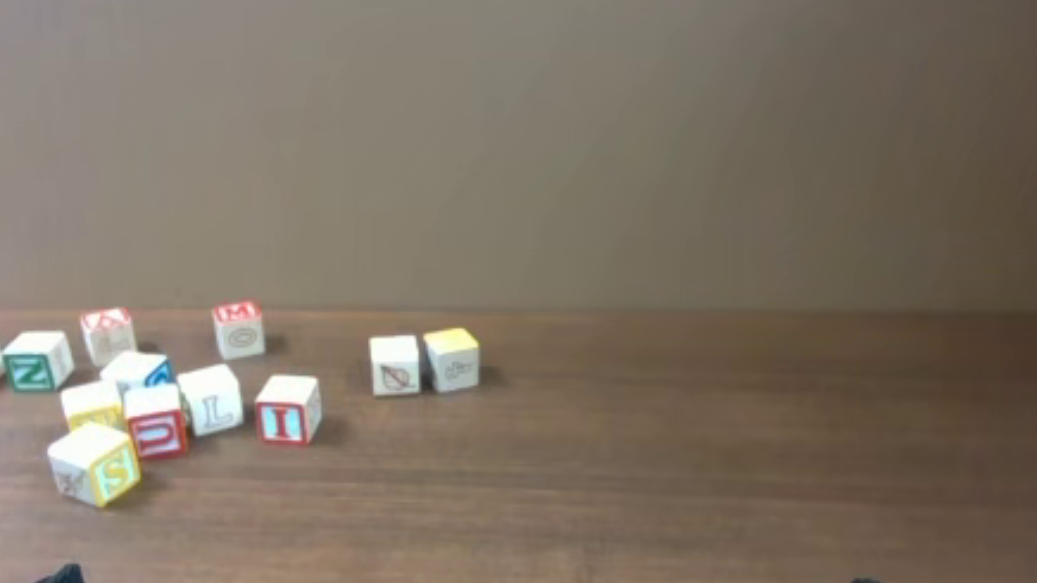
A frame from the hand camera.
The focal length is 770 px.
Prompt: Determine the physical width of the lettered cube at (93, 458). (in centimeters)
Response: around 4.4 cm

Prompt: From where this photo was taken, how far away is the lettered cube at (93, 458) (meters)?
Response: around 0.393 m

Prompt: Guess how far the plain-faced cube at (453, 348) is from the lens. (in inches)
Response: around 19.9 in

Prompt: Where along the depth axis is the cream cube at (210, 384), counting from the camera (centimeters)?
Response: around 46.1 cm

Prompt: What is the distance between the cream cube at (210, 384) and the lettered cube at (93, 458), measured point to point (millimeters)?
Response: around 84 mm

